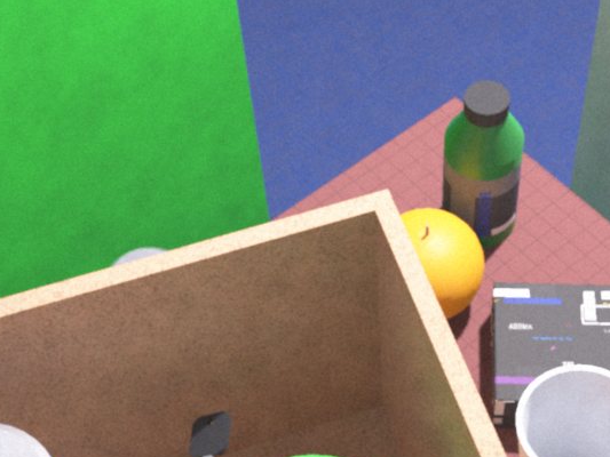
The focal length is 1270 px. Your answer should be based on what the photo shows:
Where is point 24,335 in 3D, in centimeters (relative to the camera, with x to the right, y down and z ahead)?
(-14.6, 5.6, 66.6)

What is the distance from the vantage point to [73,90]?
4.000 ft

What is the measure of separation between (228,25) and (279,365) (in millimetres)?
615

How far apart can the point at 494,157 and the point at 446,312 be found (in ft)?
0.356

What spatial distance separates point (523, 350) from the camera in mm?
823

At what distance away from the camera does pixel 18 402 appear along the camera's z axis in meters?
0.713

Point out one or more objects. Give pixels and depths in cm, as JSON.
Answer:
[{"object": "cup", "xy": [580, 438], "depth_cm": 78.9}, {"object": "key", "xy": [210, 443], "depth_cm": 71.0}, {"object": "box", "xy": [568, 336], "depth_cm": 82.6}, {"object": "bottle", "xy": [483, 163], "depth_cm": 84.4}]

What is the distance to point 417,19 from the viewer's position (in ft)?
6.278

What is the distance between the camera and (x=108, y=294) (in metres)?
0.660

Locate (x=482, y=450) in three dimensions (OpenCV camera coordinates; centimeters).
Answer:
(8.2, 10.3, 58.5)

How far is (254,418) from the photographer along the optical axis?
2.650ft

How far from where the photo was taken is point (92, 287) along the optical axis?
65.4 cm

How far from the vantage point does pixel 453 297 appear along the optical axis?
84.1 centimetres
